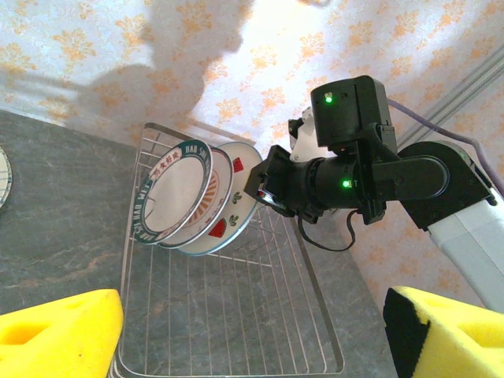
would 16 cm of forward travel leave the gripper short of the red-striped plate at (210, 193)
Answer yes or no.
yes
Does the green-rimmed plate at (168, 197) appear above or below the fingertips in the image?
above
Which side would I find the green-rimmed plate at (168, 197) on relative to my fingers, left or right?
left
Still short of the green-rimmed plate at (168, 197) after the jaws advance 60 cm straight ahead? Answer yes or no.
no
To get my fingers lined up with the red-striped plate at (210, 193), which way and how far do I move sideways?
left by 6.2 cm
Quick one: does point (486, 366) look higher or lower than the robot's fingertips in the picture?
lower
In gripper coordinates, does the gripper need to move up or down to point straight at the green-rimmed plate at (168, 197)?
down
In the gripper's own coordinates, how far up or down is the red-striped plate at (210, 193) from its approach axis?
down by 13.2 cm
